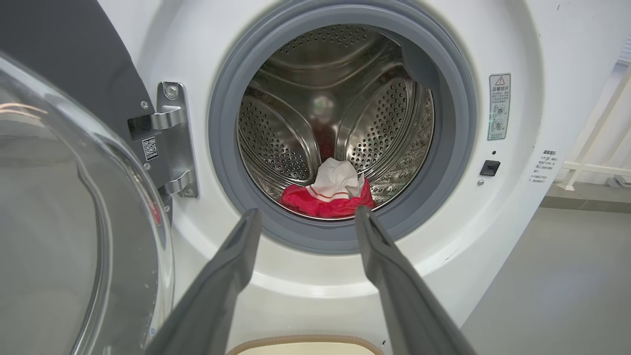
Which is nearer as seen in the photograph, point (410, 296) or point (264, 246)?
point (410, 296)

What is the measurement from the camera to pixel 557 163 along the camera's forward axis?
30.0 centimetres

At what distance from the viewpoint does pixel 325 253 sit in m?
0.37

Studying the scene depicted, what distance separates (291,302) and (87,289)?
275 mm

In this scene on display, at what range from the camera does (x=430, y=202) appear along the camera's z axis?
0.34m

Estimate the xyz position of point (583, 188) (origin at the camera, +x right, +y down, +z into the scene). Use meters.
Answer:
(1.489, 0.095, 1.264)

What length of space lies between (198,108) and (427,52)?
0.25m

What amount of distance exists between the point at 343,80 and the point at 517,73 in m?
0.35

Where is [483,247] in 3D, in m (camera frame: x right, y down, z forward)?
(0.254, 0.114, 0.357)

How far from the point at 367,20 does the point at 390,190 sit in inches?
10.65

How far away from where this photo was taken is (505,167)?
317 mm

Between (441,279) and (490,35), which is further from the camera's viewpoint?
(441,279)

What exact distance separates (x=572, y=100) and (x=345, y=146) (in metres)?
0.44

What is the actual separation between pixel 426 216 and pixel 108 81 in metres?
0.38

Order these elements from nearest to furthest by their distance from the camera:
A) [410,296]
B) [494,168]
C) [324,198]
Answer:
[410,296], [494,168], [324,198]

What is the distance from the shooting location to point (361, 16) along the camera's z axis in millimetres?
232

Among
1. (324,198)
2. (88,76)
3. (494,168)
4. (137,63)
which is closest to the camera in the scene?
(88,76)

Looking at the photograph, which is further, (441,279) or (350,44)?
(350,44)

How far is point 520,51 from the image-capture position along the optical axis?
0.822 feet

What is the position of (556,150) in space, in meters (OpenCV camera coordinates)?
(0.306, -0.026, 0.293)

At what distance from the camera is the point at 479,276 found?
385 millimetres

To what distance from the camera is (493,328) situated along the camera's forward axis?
0.59 m

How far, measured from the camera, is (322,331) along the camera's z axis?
1.372 feet
